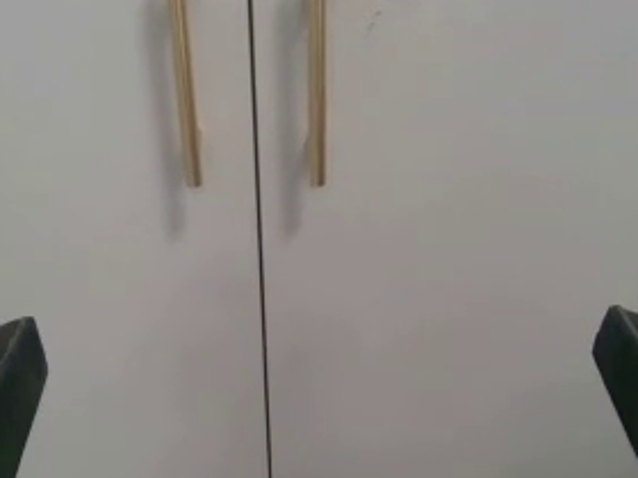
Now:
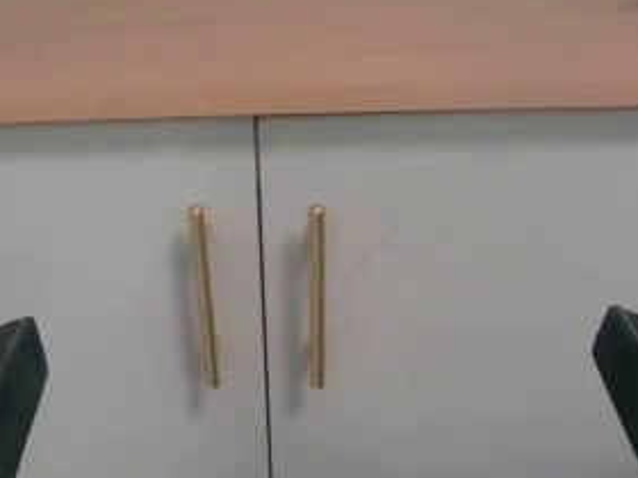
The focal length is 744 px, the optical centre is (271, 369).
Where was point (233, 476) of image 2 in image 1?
[220, 321]
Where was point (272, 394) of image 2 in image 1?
[264, 209]
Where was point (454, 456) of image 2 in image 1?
[476, 294]
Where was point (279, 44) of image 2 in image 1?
out of view
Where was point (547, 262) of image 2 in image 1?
[591, 25]
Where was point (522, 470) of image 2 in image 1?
[554, 312]
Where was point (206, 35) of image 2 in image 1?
out of view
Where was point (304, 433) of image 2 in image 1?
[301, 262]
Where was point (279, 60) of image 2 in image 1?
out of view
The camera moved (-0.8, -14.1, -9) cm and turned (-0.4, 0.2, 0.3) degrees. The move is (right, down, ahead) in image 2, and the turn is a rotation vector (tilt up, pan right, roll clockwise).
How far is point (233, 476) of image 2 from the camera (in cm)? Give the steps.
Same point in image 1: (220, 321)
Lens distortion: small
Corrected for the turn = (220, 321) rotated by (0.4, -0.2, -0.3) degrees = (217, 316)
Shift in y = 316 - 476 = -160 px
Pixels from centre = 316 - 369 = -53 px
Depth = (focal length * move down - pixels from centre * move ahead) / shift = (744 * (-14.1) - (-53) * (-9)) / (-160) = (-10490.4 - 477) / (-160) = -10967.4 / (-160) = 68.5 cm
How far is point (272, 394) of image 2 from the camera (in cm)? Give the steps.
Same point in image 1: (264, 209)
Lens distortion: small
Corrected for the turn = (264, 209) rotated by (0.4, -0.2, -0.3) degrees = (261, 204)
Shift in y = 204 - 394 = -190 px
Pixels from centre = 204 - 369 = -165 px
Depth = (focal length * move down - pixels from centre * move ahead) / shift = (744 * (-14.1) - (-165) * (-9)) / (-190) = (-10490.4 - 1485) / (-190) = -11975.4 / (-190) = 63.0 cm
